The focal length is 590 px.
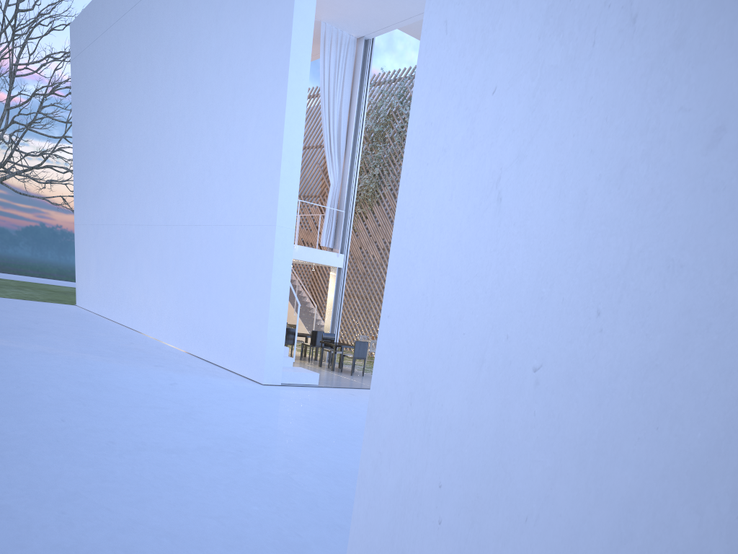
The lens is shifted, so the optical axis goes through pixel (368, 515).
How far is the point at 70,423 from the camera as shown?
3420mm

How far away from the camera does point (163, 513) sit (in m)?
2.37

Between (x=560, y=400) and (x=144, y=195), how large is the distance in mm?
8556

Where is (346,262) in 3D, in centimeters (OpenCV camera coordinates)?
(-30, -334, 781)

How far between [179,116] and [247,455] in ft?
17.7

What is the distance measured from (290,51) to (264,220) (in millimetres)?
1249

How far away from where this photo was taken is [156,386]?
4.84 metres

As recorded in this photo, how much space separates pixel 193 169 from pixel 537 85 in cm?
679

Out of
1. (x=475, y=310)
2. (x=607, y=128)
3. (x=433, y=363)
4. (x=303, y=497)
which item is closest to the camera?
(x=607, y=128)

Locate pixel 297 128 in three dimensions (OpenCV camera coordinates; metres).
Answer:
(-0.60, -3.25, 4.99)

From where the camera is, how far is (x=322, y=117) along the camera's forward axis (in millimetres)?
7061

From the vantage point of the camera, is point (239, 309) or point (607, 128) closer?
point (607, 128)

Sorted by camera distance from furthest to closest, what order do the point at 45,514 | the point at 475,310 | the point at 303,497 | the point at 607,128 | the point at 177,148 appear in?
the point at 177,148 → the point at 303,497 → the point at 45,514 → the point at 475,310 → the point at 607,128

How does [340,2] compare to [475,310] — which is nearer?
[475,310]

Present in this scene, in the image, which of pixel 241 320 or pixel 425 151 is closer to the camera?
pixel 425 151

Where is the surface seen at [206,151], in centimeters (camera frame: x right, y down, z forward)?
(-168, -376, 612)

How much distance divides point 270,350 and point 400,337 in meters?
4.76

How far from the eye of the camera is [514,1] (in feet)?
2.69

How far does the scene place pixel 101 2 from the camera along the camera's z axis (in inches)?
326

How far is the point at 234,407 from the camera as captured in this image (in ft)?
14.8

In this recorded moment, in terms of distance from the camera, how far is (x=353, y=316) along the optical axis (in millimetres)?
10217

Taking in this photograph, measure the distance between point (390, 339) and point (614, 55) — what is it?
0.51 metres

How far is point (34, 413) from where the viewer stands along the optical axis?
3496mm
